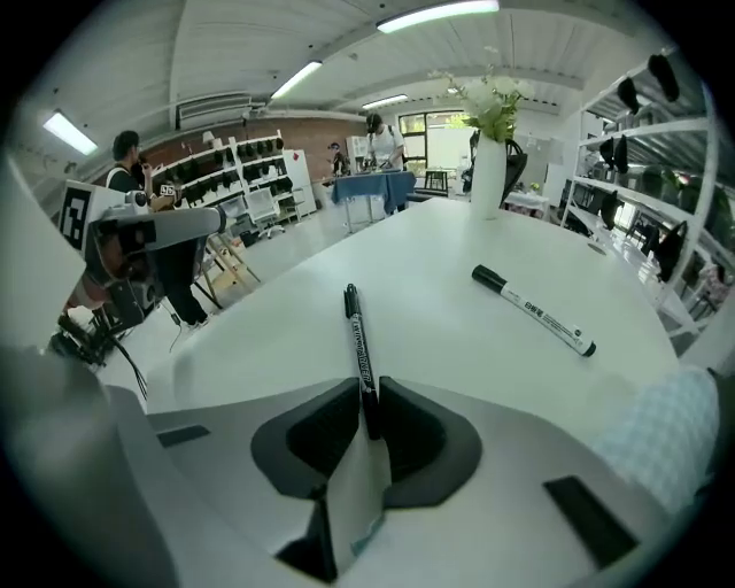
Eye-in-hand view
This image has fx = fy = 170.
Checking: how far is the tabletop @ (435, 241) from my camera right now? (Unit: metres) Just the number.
0.268

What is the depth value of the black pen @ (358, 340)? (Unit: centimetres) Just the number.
13.2

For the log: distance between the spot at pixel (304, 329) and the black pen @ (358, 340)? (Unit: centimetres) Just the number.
5.8

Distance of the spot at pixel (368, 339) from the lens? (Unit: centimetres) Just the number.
14.0

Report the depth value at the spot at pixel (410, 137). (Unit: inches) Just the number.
160.8

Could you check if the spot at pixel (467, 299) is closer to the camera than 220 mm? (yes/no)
Yes

